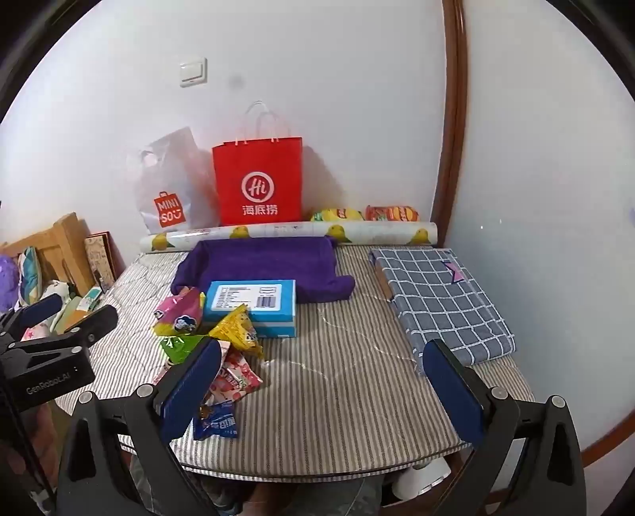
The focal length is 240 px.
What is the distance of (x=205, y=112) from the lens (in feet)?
1.813

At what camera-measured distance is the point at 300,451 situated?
24.2 cm

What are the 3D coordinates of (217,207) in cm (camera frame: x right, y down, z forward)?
(-30.5, -18.3, 65.3)

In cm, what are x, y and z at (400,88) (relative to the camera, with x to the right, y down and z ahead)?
(23.6, -54.9, 56.3)

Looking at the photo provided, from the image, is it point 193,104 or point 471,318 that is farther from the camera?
point 193,104

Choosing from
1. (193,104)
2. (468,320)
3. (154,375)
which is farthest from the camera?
(193,104)

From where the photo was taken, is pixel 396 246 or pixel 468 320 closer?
pixel 468 320

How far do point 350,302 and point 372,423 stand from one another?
0.246 metres

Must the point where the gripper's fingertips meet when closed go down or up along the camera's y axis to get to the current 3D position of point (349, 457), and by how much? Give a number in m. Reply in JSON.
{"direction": "down", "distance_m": 0.196}

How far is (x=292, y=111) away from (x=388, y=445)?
0.779 m

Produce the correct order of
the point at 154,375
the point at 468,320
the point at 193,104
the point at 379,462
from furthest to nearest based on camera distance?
1. the point at 193,104
2. the point at 468,320
3. the point at 154,375
4. the point at 379,462

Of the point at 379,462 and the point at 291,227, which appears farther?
the point at 291,227

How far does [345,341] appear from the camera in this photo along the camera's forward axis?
39.7cm

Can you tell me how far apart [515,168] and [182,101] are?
93.3 centimetres

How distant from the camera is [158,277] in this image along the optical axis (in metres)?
0.517

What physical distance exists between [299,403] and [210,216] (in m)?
0.552

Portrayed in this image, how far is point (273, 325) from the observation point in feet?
1.229

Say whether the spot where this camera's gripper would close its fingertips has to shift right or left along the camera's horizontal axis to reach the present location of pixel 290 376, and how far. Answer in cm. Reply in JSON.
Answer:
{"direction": "left", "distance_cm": 4.8}

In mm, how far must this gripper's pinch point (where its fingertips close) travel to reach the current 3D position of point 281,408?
229

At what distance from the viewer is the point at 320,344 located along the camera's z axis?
38.9cm

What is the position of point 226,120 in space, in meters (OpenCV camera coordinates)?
(-0.279, -0.436, 0.579)

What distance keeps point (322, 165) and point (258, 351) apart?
0.577 metres

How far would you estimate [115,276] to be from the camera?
0.752 meters

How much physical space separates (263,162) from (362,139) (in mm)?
311

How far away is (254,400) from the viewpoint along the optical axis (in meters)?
0.296

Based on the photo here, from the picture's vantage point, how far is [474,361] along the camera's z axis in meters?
0.326

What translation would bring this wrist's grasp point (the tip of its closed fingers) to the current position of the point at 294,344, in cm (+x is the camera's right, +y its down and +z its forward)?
(-4.6, 8.6, 25.6)
